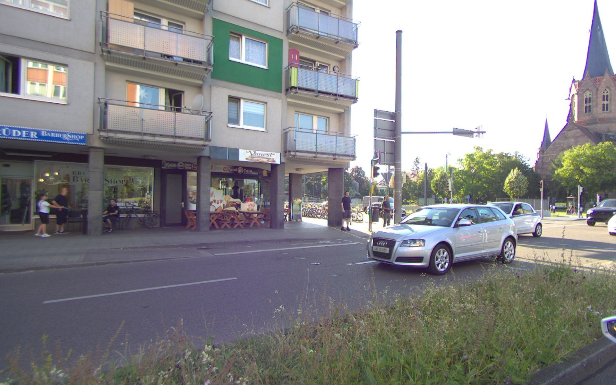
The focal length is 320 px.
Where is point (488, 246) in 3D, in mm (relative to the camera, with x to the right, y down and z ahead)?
(4163, 1158, 7390)

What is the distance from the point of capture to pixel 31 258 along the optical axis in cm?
737

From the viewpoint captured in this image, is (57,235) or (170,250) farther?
(57,235)

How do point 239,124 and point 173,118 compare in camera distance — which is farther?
point 239,124

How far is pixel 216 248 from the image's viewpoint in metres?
9.74

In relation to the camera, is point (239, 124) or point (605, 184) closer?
point (239, 124)

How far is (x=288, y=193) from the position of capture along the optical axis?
21168mm

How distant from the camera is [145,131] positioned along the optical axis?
11.9 m

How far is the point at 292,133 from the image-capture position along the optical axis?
16.0m

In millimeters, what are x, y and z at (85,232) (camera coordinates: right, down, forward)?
(-8009, 1278, 11252)

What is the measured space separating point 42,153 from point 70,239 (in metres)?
4.12

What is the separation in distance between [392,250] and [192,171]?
11968 millimetres

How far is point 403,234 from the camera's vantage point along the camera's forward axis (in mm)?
6771

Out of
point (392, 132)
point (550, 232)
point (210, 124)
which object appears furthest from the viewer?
point (392, 132)

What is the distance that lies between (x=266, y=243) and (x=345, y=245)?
273cm

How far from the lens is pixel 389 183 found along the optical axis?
19.8 meters

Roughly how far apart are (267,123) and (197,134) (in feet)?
12.0

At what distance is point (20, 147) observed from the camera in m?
12.2

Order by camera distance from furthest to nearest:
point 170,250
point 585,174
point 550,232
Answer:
point 585,174 → point 550,232 → point 170,250

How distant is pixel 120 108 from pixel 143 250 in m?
5.29

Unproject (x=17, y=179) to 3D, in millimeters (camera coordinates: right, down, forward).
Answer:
(-14235, -713, 15332)

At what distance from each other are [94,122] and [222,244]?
242 inches

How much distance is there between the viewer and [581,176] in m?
67.1
